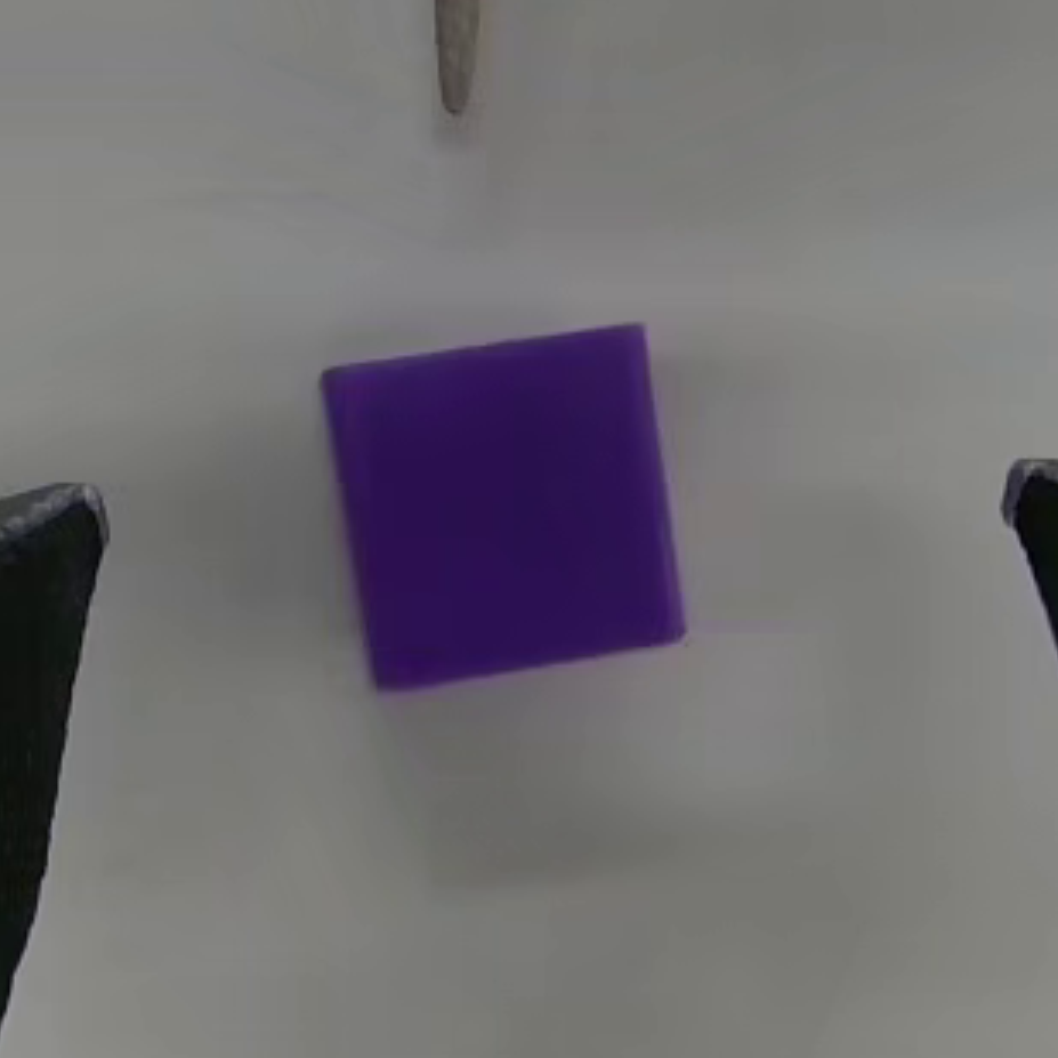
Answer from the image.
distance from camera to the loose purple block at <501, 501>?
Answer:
The camera is 11.8 cm from the loose purple block at <501, 501>.
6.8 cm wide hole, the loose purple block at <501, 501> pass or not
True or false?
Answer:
True.
